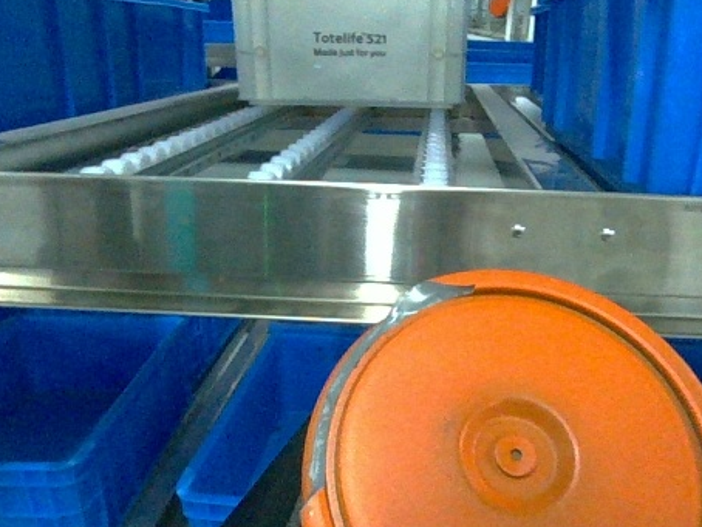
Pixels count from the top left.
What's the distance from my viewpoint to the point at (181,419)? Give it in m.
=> 1.096
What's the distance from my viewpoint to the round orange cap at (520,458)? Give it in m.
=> 0.063
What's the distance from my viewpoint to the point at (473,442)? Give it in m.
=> 0.064
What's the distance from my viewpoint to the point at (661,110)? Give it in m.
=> 0.370
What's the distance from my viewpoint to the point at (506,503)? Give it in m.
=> 0.062
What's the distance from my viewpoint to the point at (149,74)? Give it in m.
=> 1.061
